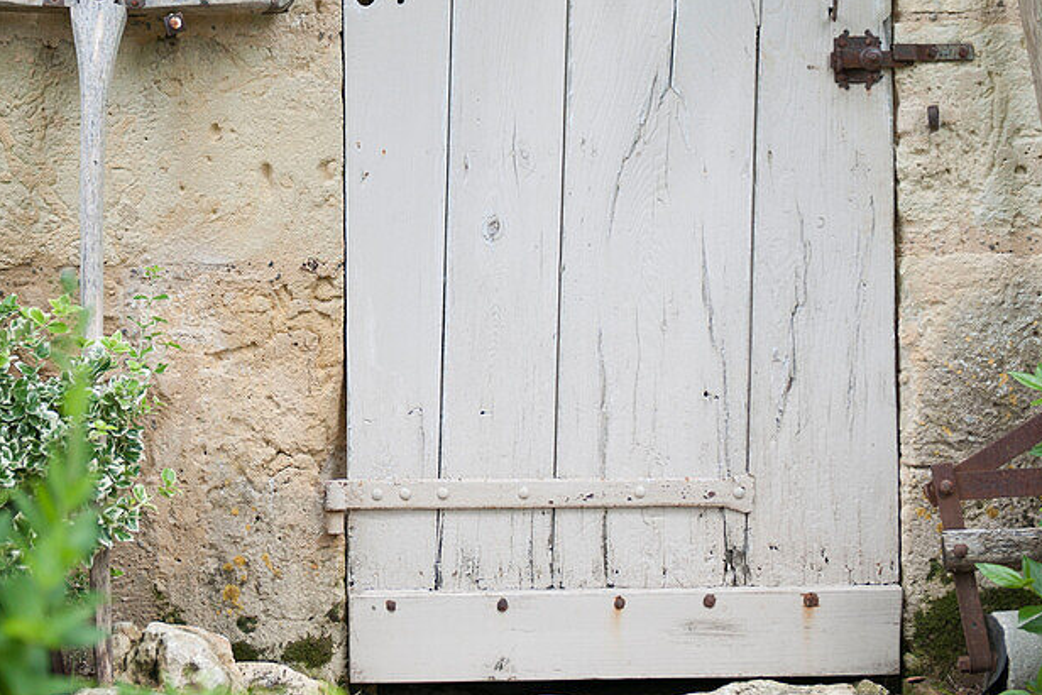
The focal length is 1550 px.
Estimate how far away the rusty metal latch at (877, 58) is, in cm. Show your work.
Endpoints: (830, 58), (973, 58)
Actual span ~ 25.3 cm
Apparent span = 973 - 830 = 143 px
Distance from the camera = focal length * actual span / apparent span = 1550 * 25.3 / 143 = 274.2 cm
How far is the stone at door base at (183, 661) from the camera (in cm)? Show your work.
Endpoints: (126, 664), (240, 680)
Actual span ~ 18.1 cm
Apparent span = sqrt((240 - 126)**2 + (680 - 664)**2) = 115 px
Distance from the camera = focal length * actual span / apparent span = 1550 * 18.1 / 115 = 244.0 cm
